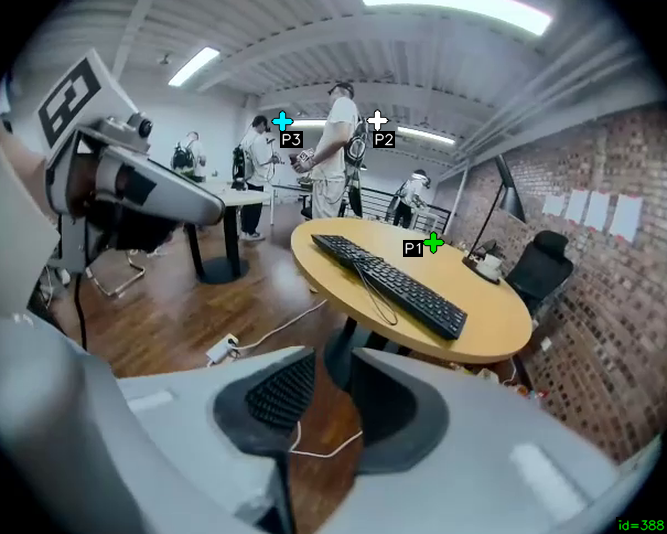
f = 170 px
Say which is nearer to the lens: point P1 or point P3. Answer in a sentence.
Point P1 and point P3 differ in depth, and the closer of them is point P1.
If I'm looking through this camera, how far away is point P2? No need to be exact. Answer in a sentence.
Along the camera's viewing axis, point P2 is 3.6 meters out.
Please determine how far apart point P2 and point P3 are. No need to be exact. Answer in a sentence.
The distance from point P2 to point P3 is 2.7 meters.
